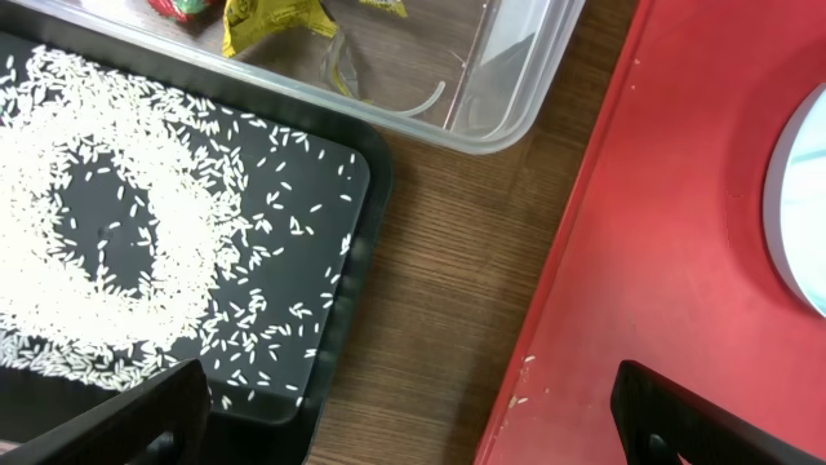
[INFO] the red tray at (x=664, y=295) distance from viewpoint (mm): 261
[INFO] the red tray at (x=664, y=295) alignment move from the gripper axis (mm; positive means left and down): [-157, 77]
